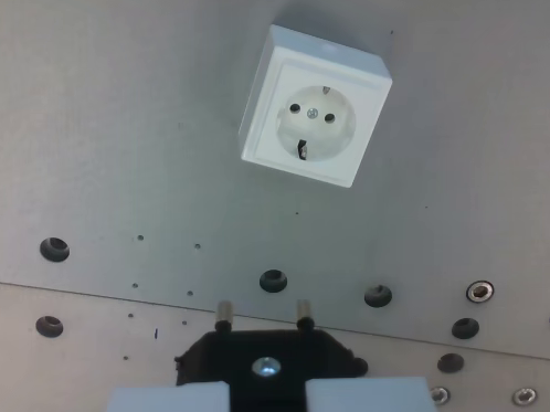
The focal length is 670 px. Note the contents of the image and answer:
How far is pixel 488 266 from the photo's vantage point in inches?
17.04

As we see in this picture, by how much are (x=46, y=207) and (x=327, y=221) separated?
0.564 feet

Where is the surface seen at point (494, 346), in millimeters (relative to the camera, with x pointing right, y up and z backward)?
(148, -95, -461)

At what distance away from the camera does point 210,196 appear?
40.5 cm

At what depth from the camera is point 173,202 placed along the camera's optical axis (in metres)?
0.407

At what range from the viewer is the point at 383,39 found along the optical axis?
14.47 inches

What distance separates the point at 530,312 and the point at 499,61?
172 millimetres

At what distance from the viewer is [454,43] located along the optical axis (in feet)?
1.215

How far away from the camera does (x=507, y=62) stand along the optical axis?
1.234 feet

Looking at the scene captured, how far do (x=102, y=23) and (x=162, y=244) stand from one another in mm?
137

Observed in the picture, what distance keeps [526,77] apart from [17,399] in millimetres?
394

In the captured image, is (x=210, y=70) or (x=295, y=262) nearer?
(x=210, y=70)

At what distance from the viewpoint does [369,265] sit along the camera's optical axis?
1.410 feet

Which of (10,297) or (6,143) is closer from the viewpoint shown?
(6,143)

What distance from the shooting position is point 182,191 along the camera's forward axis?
40.4 cm

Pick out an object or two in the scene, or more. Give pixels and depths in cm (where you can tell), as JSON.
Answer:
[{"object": "grey metal plate", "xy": [61, 90], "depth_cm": 37.4}, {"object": "black plug", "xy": [267, 352]}, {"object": "white square socket", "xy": [315, 108], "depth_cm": 34.7}]

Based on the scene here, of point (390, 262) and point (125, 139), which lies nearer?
point (125, 139)

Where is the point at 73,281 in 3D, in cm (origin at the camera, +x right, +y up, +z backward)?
(-13.0, -4.9, -43.0)
